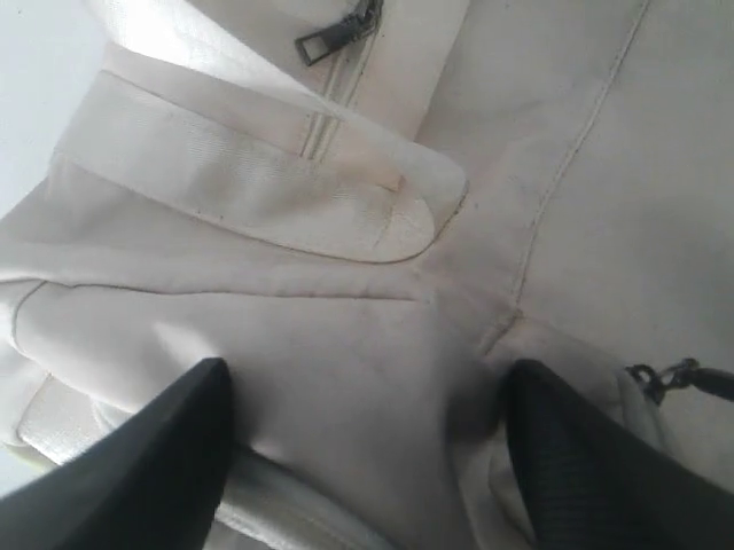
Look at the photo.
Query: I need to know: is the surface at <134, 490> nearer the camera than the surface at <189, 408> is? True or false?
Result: True.
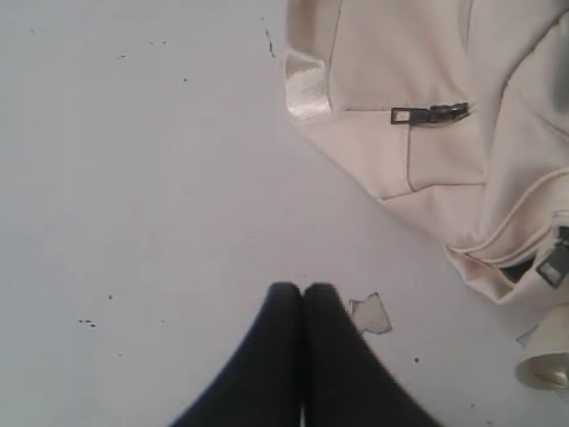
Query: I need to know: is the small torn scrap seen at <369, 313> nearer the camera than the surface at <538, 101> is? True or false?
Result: False.
